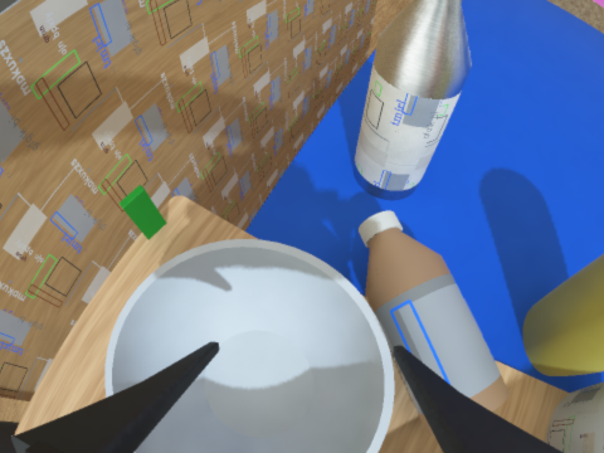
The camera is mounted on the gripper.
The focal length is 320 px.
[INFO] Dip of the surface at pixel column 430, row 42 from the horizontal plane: 63 deg
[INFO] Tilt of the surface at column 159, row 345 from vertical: 26 deg
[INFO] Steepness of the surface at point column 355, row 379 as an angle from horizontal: 63 deg
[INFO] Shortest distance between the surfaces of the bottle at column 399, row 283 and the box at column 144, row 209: 6 inches
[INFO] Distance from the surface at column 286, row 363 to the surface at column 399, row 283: 4 inches
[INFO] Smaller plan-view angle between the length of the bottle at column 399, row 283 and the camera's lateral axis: 71 deg
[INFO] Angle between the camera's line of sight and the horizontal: 61 deg
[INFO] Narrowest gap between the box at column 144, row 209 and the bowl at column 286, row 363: 3 inches
